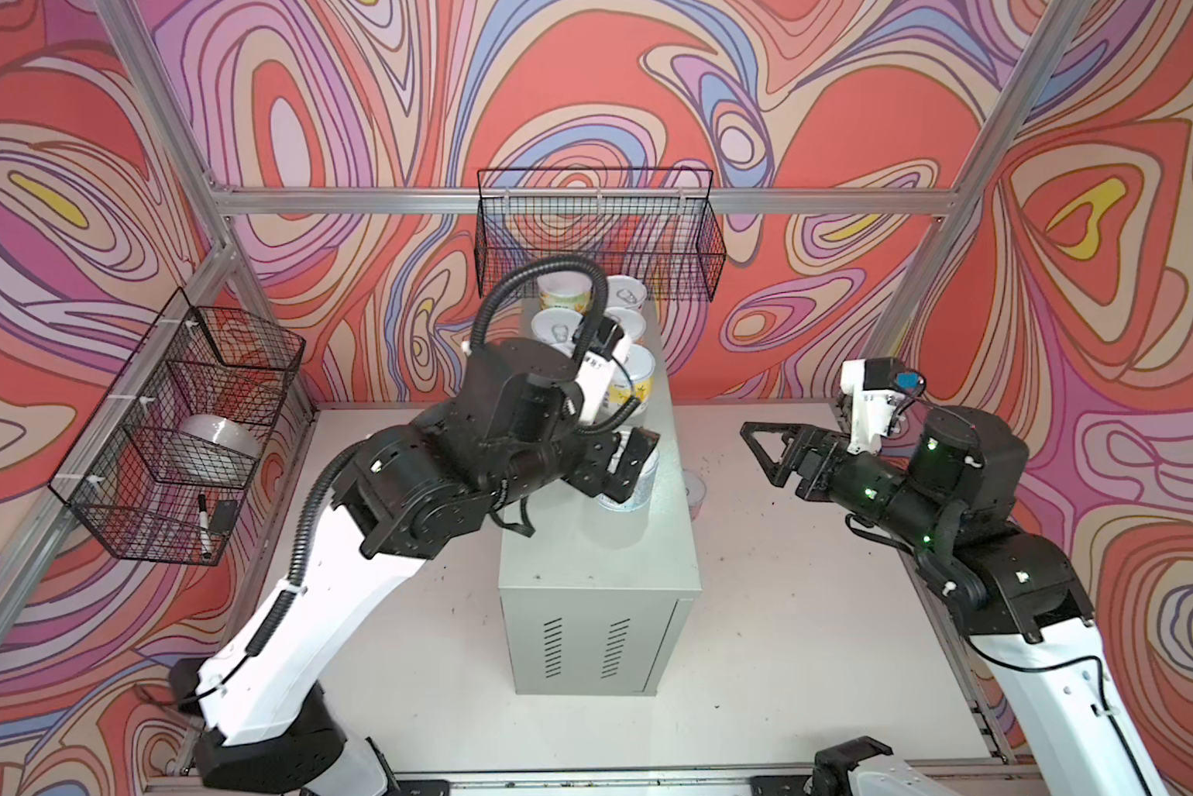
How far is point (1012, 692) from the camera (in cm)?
42.2
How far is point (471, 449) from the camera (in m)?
0.386
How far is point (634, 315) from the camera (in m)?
0.779
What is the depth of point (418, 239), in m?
0.994
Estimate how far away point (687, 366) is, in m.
1.214
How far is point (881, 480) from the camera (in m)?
0.510
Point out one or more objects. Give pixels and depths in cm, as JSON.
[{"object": "can right row back", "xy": [696, 488], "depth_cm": 102.4}]
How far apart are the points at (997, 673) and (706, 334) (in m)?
0.850
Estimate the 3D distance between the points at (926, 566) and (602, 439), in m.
0.280
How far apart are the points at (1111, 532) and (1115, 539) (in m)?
0.009
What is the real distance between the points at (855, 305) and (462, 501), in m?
1.046
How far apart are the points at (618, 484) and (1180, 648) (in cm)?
65.1
